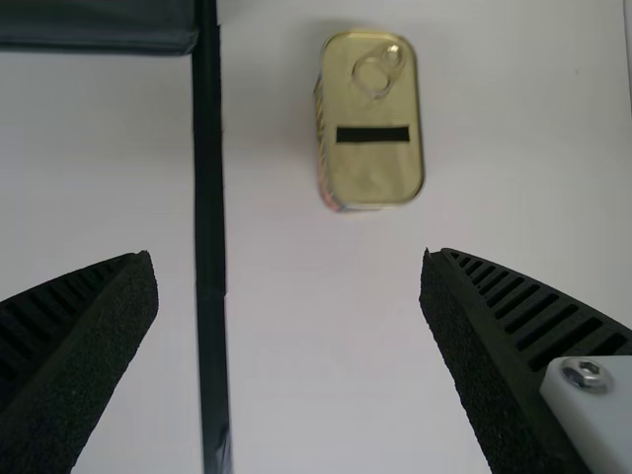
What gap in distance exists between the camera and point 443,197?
10.51 inches

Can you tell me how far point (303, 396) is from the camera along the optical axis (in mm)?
249

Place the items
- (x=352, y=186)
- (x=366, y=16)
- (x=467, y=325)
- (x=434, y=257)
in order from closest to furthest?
(x=467, y=325)
(x=434, y=257)
(x=352, y=186)
(x=366, y=16)

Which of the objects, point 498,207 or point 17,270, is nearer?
point 17,270

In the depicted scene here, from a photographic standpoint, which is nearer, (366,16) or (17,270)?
(17,270)

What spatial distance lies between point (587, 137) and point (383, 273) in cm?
18.4

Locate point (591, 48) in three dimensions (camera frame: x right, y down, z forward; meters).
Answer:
(0.205, -0.140, 0.286)

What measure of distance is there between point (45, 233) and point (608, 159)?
0.39 metres

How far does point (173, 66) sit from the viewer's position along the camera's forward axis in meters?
0.25

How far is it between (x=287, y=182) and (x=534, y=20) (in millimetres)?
219

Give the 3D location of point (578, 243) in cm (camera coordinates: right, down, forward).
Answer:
(18.9, 0.5, 27.7)

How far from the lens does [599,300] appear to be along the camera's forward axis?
0.28 meters

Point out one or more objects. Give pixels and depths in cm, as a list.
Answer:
- gold tin (370, 162): 21.9 cm

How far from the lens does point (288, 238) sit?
253mm

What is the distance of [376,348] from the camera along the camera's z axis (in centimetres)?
25.6

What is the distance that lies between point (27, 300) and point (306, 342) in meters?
0.18

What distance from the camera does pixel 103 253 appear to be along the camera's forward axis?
24.0cm

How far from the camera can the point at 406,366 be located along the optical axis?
258 mm
